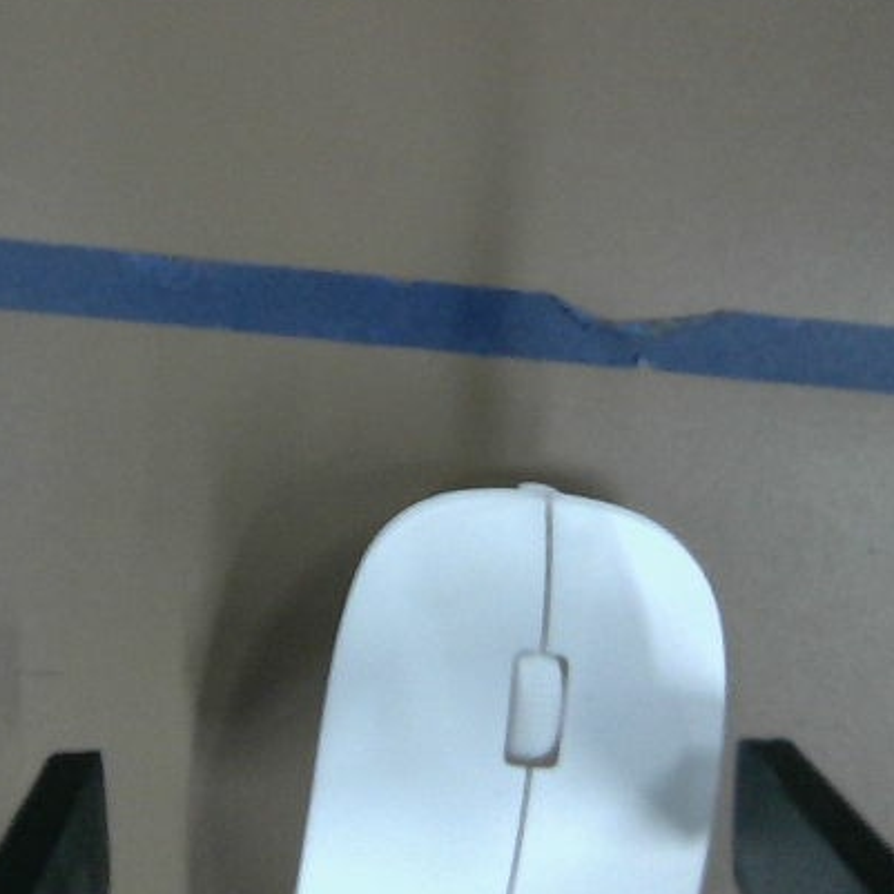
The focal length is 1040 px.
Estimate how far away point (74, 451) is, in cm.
15.1
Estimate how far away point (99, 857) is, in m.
0.142
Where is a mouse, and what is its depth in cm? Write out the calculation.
Position in the image: (522, 730)
Opposite edges: (325, 692), (722, 753)
Apparent size = sqrt((722 - 325)^2 + (753 - 692)^2) = 402 px
Real size ≈ 5.4 cm
Depth = focal length * real size / apparent size = 1040 * 5.4 / 402 = 14.0 cm
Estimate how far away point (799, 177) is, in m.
0.146
